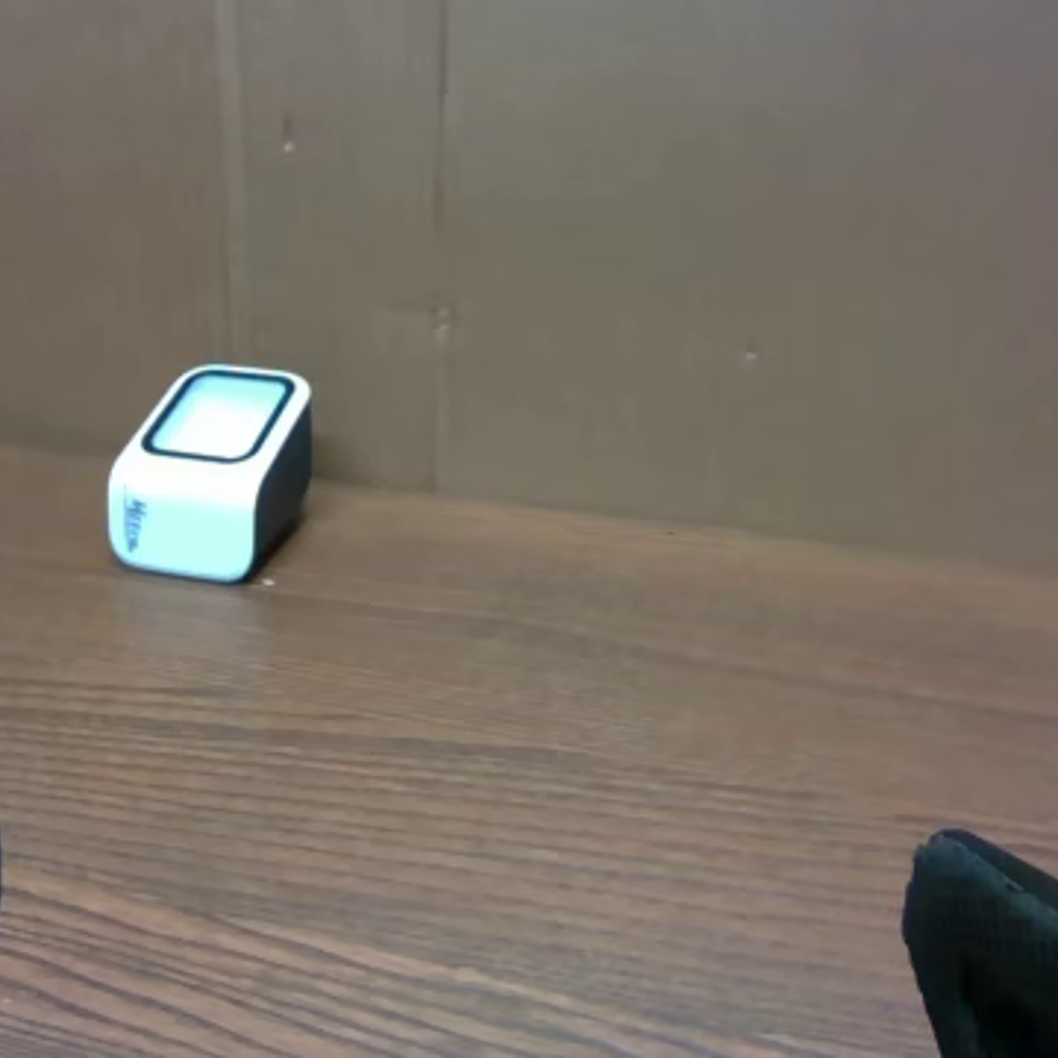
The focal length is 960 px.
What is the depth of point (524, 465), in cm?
63.7
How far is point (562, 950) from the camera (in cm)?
31.3
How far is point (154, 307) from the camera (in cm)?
65.9
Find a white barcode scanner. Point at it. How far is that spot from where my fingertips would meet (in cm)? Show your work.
Where the fingertips would meet: pixel (454, 875), depth ≈ 9.5 cm
White barcode scanner: pixel (213, 468), depth ≈ 52.2 cm
Ahead = object depth − fingertip depth = 52.2 − 9.5 = 42.7 cm
Right of the fingertips ≈ -13.3 cm
Down from the fingertips ≈ -6.6 cm
Distance = √(ahead² + right² + down²) = √(42.7² + (-13.3)² + (-6.6)²) = 45.2 cm
